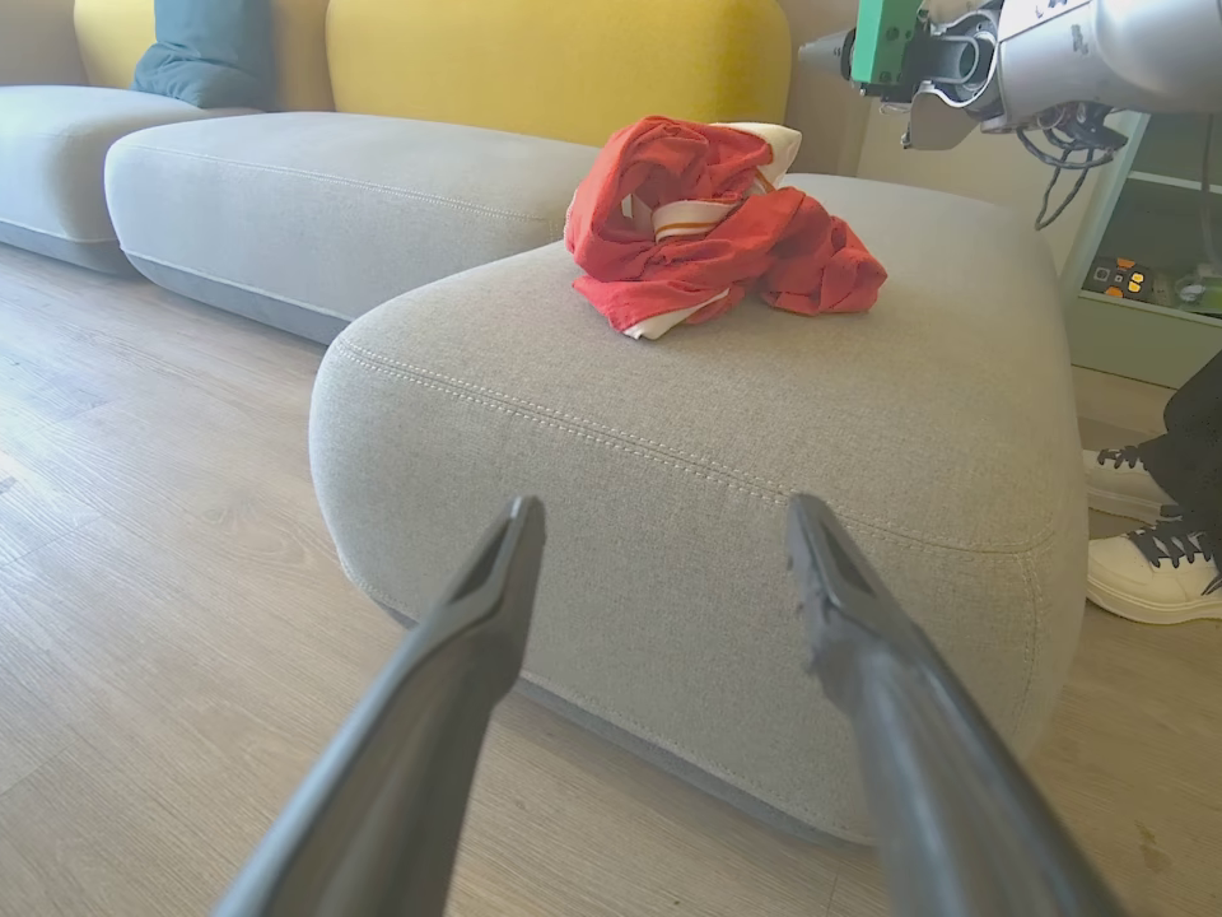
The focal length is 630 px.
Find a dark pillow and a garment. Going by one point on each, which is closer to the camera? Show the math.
Dark pillow: pixel (208, 59), depth: about 146.9 cm
Garment: pixel (689, 233), depth: about 42.7 cm
Depths: 42.7 < 146.9
Closer to the camera: garment
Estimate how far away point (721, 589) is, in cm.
35.7
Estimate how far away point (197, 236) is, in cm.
111.8
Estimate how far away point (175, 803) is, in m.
0.49
